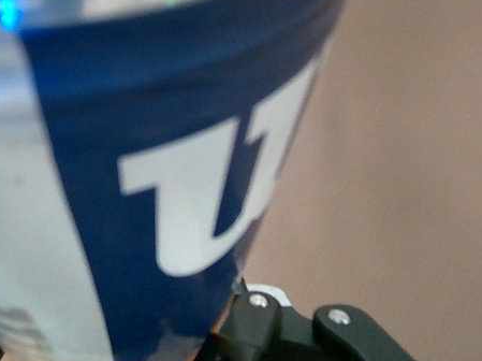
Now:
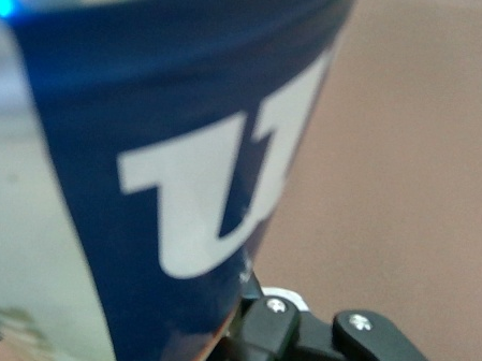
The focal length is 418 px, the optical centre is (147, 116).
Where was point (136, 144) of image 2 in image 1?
moved
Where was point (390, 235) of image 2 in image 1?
out of view
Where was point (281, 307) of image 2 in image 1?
on the gripper
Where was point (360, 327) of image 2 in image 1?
on the gripper
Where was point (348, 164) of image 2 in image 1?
out of view
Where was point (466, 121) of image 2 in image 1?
out of view
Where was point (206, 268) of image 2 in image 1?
moved
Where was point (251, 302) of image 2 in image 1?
on the gripper
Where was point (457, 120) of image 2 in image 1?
out of view
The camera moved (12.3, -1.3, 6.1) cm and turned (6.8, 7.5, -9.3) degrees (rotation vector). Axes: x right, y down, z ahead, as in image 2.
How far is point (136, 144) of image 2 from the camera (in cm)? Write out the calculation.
In image 1: it moved, so can't triangulate
Estimated depth ≈ 11.7 cm
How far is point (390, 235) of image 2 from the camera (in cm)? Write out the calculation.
In image 1: out of view, so can't triangulate
Estimated depth ≈ 23.0 cm
